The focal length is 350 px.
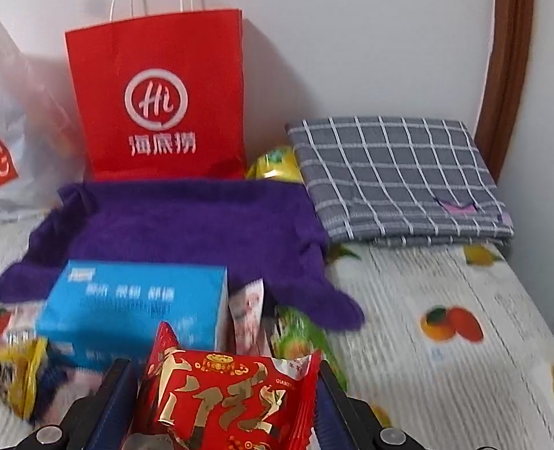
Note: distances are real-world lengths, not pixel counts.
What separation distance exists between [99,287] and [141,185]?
9.54 inches

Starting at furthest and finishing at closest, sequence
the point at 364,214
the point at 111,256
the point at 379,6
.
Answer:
the point at 379,6 > the point at 364,214 > the point at 111,256

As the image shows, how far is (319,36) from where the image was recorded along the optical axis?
497 mm

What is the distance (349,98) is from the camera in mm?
558

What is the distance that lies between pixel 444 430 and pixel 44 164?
1.864 feet

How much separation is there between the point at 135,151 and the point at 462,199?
48.8 cm

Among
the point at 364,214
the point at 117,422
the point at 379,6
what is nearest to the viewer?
the point at 117,422

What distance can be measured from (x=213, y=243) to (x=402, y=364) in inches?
9.78

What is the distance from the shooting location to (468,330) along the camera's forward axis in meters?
0.33

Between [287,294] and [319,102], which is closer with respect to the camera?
[287,294]

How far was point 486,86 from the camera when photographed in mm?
547

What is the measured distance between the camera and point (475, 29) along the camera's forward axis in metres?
0.49

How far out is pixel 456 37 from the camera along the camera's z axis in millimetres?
501

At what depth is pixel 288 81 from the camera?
53.5 cm

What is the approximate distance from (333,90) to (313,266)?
33.9 cm

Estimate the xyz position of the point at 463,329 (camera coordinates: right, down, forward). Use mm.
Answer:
(203, 101, 327)

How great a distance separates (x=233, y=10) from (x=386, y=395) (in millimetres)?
439

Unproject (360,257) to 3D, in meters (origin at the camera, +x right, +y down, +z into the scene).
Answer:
(0.100, 0.037, 0.411)

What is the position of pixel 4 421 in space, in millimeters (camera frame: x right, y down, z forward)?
(-224, 158, 192)

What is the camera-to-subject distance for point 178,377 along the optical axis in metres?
0.09

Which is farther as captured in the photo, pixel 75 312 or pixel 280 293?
pixel 280 293

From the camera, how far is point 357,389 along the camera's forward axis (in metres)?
0.27

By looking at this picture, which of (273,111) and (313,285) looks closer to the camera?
(313,285)
